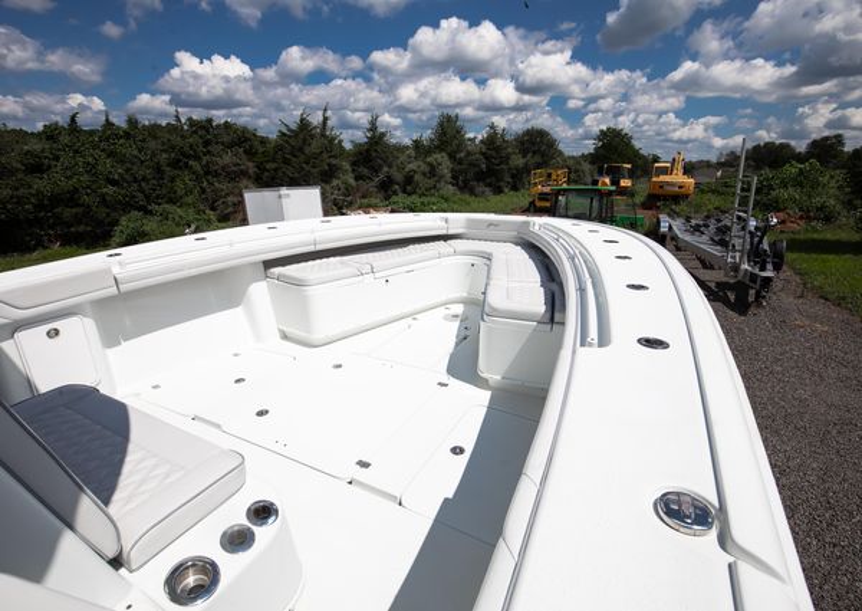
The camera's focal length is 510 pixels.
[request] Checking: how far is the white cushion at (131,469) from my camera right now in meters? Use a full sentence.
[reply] The image puts the white cushion at (131,469) at a depth of 1.60 meters.
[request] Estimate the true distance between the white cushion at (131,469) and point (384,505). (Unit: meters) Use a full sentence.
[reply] The straight-line distance between the white cushion at (131,469) and point (384,505) is 0.87 meters.
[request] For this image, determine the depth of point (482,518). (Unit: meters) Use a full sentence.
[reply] Point (482,518) has a depth from the camera of 1.86 meters.
